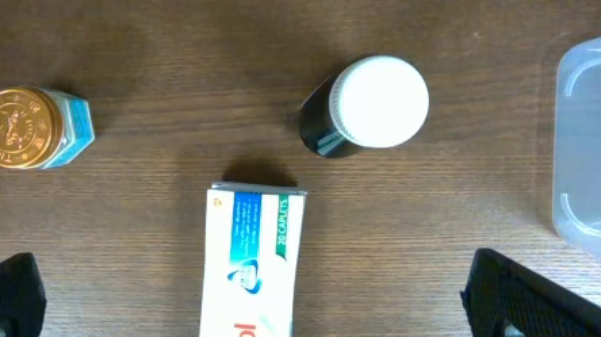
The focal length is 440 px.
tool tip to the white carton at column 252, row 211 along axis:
108mm
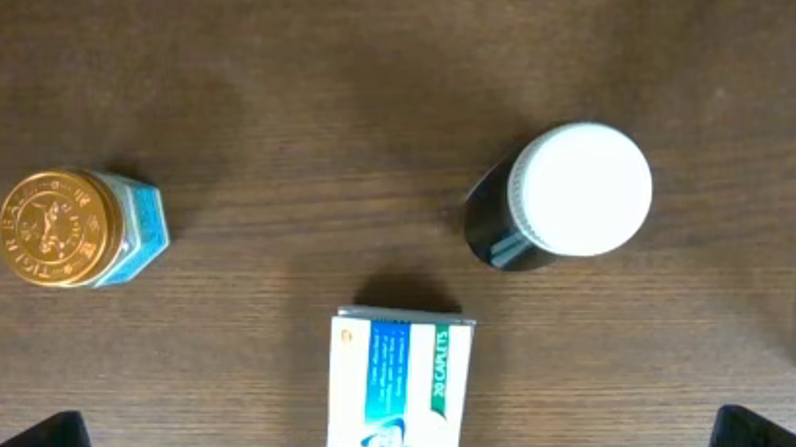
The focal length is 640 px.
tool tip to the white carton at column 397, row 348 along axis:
108mm
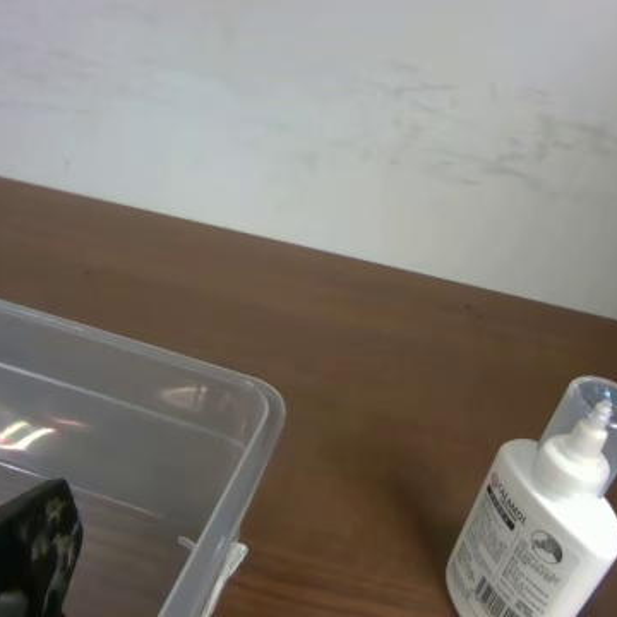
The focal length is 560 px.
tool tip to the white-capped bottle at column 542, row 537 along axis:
90mm
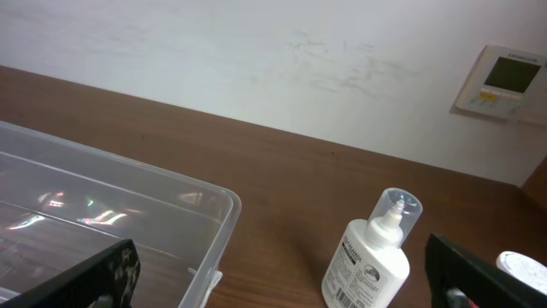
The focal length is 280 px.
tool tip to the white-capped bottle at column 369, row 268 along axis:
90mm
